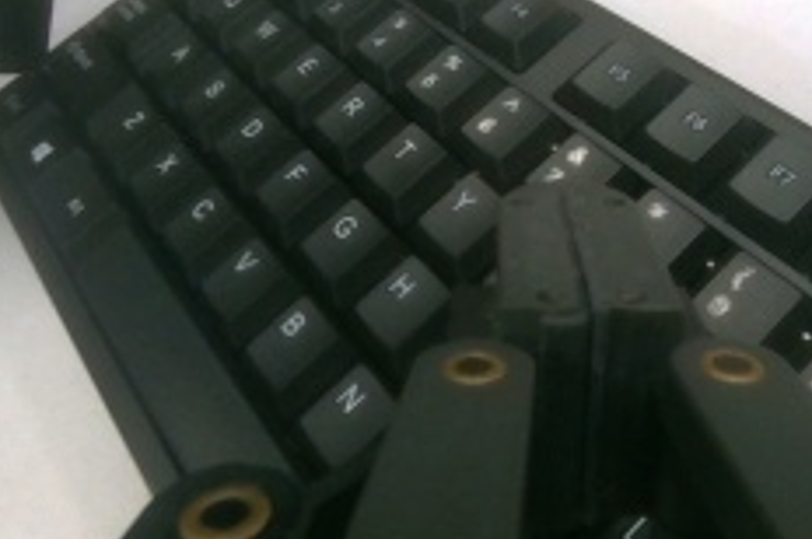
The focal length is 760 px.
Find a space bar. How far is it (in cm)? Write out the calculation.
Position in the image: (208, 425)
Endpoints: (133, 393), (205, 343)
Size in pixels = √((205 − 133)² + (393 − 343)²) = 88 px
Real size ≈ 1.6 cm
Distance from the camera = focal length × real size ÷ size in pixels = 760 × 1.6 ÷ 88 = 13.8 cm
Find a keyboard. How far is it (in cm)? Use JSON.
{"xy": [260, 148], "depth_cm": 16.3}
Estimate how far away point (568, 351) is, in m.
0.073
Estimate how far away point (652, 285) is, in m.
0.075
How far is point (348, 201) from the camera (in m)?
0.151
